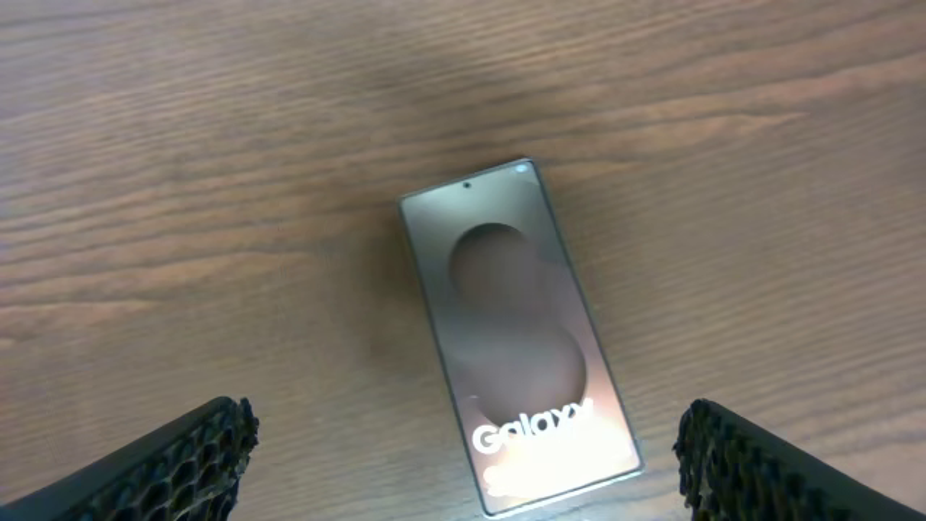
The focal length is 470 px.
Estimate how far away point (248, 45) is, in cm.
28.8
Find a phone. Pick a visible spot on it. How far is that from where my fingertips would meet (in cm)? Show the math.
Where the fingertips would meet: at (461, 427), depth ≈ 9.5 cm
Phone: at (544, 427), depth ≈ 22.1 cm
Forward = object depth - fingertip depth = 22.1 - 9.5 = 12.6 cm
Right of the fingertips ≈ 3.8 cm
Down from the fingertips ≈ 4.5 cm
Total distance = √(forward² + right² + down²) = √(12.6² + 3.8² + 4.5²) = 13.9 cm
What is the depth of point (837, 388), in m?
0.226
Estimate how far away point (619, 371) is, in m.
0.231
